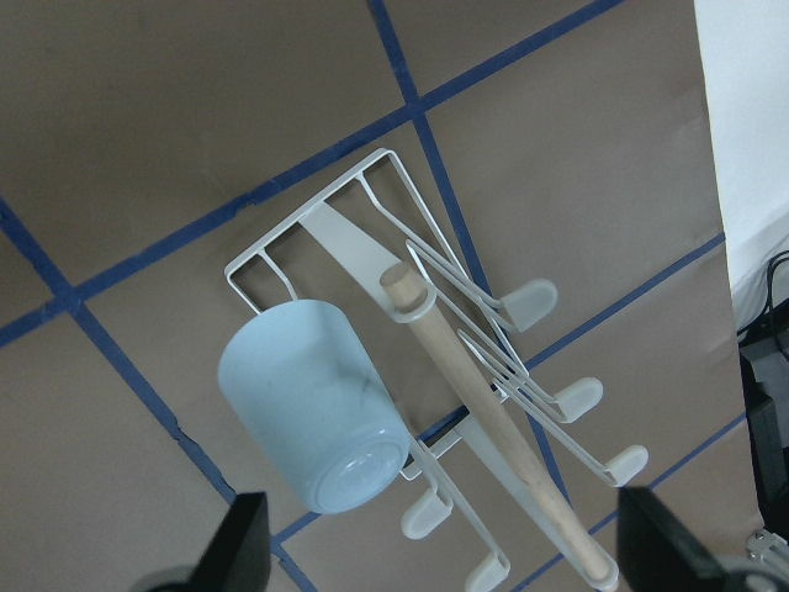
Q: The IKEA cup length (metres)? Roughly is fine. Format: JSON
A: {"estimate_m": 0.09}
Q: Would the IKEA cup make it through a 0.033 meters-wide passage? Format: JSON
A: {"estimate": false}
